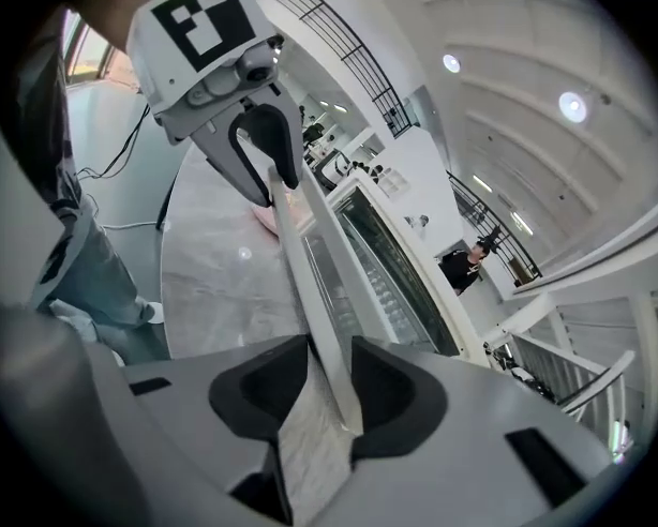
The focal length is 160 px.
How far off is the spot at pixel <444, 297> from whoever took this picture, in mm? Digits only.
171
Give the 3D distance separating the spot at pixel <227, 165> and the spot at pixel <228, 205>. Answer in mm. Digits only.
290
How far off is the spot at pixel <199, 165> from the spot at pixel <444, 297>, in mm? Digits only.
599
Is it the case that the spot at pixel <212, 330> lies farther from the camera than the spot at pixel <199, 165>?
No.
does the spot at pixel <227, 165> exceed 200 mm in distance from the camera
No.
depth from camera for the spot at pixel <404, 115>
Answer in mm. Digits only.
3921
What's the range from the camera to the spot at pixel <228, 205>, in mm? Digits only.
344
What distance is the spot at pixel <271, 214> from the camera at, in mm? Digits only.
440
